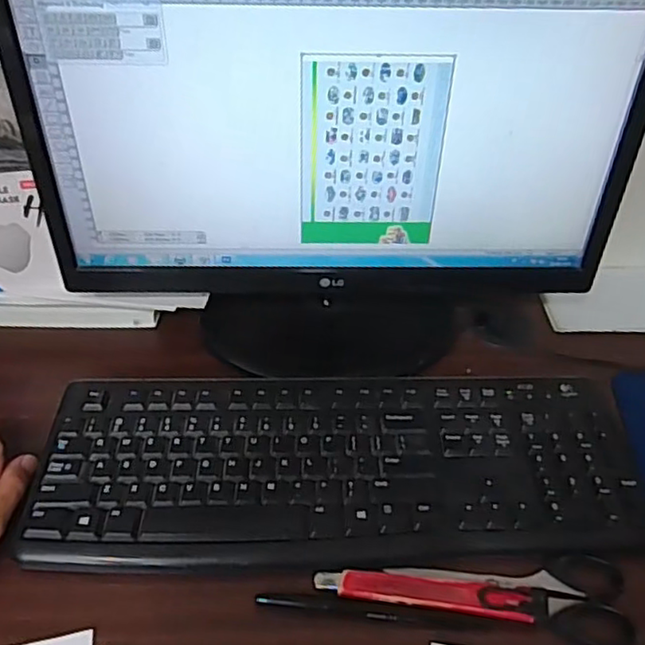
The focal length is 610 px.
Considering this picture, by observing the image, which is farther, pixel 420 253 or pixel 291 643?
pixel 420 253

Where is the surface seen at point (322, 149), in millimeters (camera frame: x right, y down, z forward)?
(0, -125, 433)

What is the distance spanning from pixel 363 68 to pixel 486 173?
122 mm

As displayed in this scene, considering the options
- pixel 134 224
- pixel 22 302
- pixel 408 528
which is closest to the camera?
pixel 408 528

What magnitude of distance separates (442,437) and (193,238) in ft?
0.814

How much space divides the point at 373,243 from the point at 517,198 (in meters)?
0.116

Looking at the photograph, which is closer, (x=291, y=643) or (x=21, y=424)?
(x=291, y=643)

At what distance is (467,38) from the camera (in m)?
0.384

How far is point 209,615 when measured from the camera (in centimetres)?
39.5

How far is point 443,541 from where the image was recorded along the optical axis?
42.4 cm

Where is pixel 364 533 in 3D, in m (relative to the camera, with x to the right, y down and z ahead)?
(0.028, 0.141, 0.425)

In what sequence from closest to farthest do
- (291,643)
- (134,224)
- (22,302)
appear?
(291,643)
(134,224)
(22,302)

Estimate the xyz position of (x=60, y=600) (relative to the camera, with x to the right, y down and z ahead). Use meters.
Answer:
(-0.165, 0.175, 0.400)

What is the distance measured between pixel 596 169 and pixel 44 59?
39.1 centimetres

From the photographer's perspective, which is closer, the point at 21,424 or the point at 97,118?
the point at 97,118

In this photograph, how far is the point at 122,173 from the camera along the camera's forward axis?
0.445 metres

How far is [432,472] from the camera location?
1.492ft

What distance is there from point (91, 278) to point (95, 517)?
19.1 centimetres

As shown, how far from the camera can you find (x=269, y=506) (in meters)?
0.436

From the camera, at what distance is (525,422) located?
490mm

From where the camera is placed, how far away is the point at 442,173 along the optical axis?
1.465 ft

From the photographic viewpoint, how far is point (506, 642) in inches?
15.31

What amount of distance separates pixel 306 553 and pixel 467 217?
269 mm
